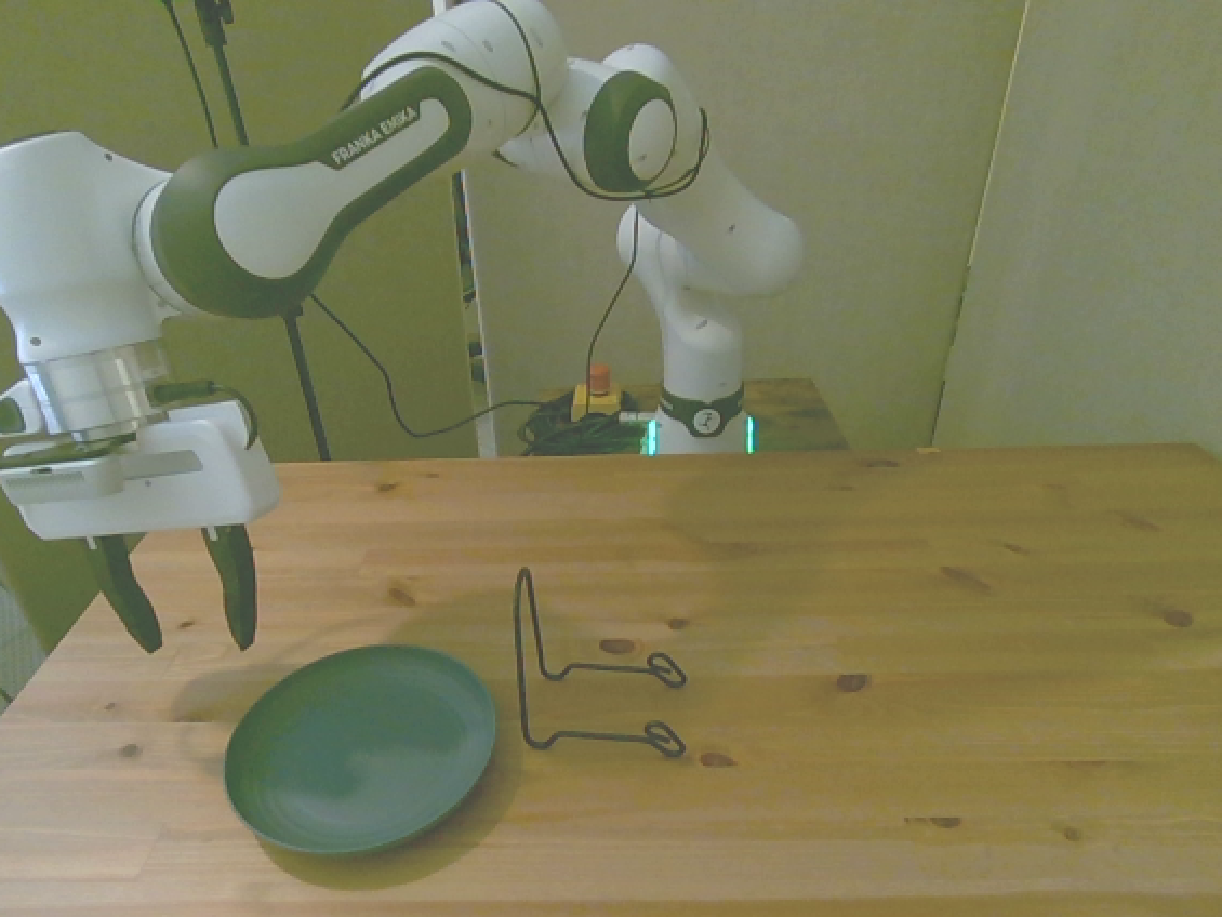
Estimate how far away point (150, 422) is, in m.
0.553
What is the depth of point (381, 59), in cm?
62.8
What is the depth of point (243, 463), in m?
0.556
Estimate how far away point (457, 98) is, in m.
0.614
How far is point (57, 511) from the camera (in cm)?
60.2
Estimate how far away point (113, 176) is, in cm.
54.1
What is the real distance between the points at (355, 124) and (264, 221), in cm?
10.4
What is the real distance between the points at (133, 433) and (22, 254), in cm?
12.1
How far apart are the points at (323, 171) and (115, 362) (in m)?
0.179
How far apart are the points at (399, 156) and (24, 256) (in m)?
0.238
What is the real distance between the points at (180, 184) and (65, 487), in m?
0.238
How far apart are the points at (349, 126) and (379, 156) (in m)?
0.026
